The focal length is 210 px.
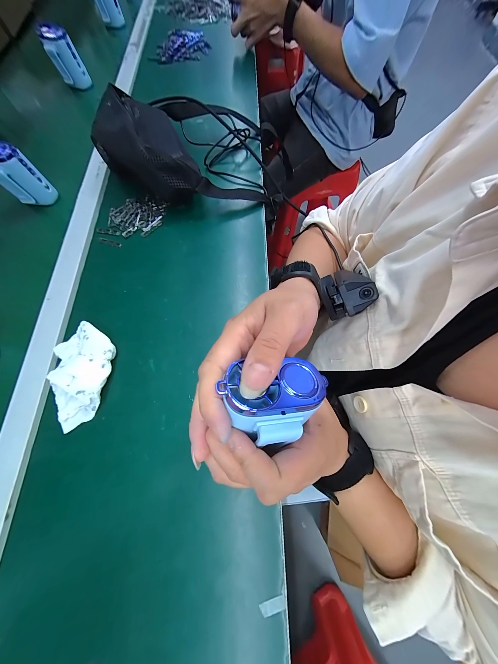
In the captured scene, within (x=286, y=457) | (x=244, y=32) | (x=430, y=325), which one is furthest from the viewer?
(x=244, y=32)

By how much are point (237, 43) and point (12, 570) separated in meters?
1.023

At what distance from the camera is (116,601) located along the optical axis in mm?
206

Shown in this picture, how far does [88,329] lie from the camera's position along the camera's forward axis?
28.9 cm

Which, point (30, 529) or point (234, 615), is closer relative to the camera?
point (234, 615)

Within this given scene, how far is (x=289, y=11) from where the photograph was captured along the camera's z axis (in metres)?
0.447

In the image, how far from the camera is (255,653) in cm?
19.0

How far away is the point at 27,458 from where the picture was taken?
25.3cm

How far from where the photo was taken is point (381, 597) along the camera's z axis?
0.607 feet

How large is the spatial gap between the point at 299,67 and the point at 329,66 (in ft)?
3.992

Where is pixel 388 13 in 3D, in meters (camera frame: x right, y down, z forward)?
(0.257, -0.588, 0.391)

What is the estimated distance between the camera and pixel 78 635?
0.200 meters

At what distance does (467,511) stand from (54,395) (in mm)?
415

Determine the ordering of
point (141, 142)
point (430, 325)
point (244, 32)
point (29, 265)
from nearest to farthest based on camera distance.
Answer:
point (430, 325)
point (141, 142)
point (244, 32)
point (29, 265)

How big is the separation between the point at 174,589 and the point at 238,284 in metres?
0.349

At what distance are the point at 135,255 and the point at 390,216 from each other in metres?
0.348

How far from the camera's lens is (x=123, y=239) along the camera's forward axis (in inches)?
13.99

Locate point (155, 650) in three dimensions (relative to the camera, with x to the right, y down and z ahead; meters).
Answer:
(-0.086, 0.292, 0.195)

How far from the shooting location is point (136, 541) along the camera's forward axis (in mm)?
220

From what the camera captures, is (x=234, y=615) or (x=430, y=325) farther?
(x=234, y=615)

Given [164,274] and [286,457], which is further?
[164,274]

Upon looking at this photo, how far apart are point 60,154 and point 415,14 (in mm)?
957

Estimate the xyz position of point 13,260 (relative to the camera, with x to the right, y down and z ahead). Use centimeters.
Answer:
(-75.7, -23.0, 68.1)
